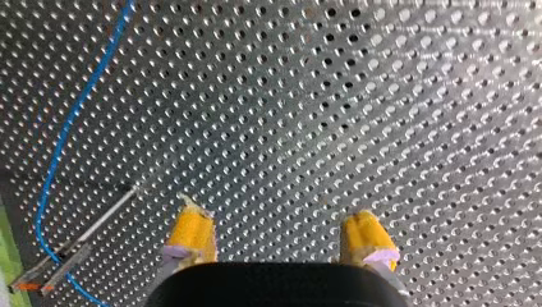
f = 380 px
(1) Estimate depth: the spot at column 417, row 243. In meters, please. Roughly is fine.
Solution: 0.41
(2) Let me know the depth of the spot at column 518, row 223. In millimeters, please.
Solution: 373
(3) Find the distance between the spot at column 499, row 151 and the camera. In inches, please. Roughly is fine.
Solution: 14
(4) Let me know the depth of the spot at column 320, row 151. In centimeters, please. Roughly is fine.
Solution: 38
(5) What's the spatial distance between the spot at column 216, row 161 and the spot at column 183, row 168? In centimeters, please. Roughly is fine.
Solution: 4
